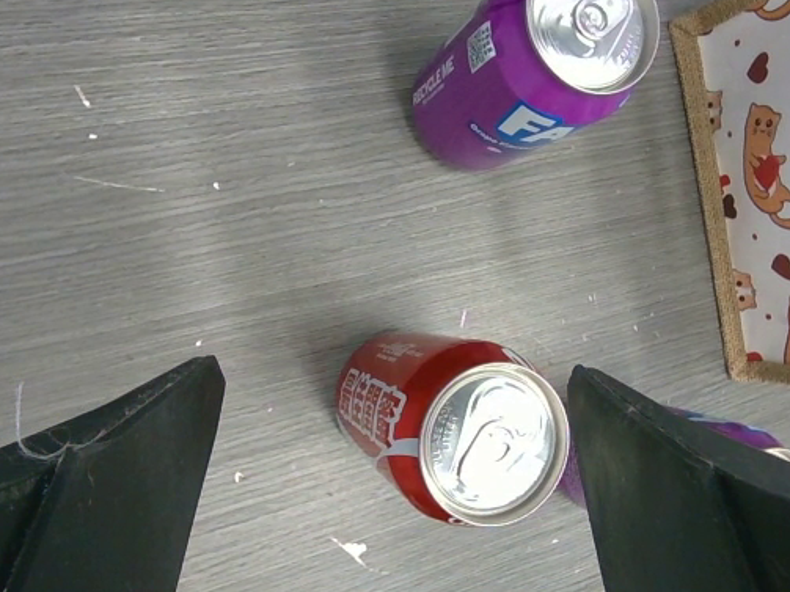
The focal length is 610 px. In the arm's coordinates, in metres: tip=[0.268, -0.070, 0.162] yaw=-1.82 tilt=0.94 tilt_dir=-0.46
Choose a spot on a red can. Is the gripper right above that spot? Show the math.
Red can: pixel (456, 418)
Going straight down, the gripper lands at: (304, 346)
Error right in the image ~ 0.032 m
Error up in the image ~ -0.018 m
Image right, in the arm's axes = (cos(yaw), sin(yaw)) = (cos(-1.82), sin(-1.82)) = (-0.247, -0.969)
Image up, in the arm's axes = (-sin(yaw), cos(yaw)) = (0.969, -0.247)
Move = error right * image right + error up * image up = 0.032 * (-0.247, -0.969) + (-0.018) * (0.969, -0.247) = (-0.025, -0.027) m
Target = tip + move = (0.268, -0.070) + (-0.025, -0.027) = (0.243, -0.097) m
Length of the move = sqrt((-0.025)**2 + (-0.027)**2) = 0.037 m
Lined up (within 0.02 m)? 0.037 >= 0.02, so no
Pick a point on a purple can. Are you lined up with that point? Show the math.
Purple can: pixel (556, 44)
Going straight down, the gripper lands at: (304, 346)
Error right in the image ~ 0.068 m
Error up in the image ~ 0.108 m
Image right, in the arm's axes = (cos(yaw), sin(yaw)) = (cos(-1.82), sin(-1.82)) = (-0.247, -0.969)
Image up, in the arm's axes = (-sin(yaw), cos(yaw)) = (0.969, -0.247)
Move = error right * image right + error up * image up = 0.068 * (-0.247, -0.969) + 0.108 * (0.969, -0.247) = (0.088, -0.093) m
Target = tip + move = (0.268, -0.070) + (0.088, -0.093) = (0.356, -0.163) m
Length of the move = sqrt(0.088**2 + (-0.093)**2) = 0.128 m
Lined up (within 0.02 m)? 0.128 >= 0.02, so no
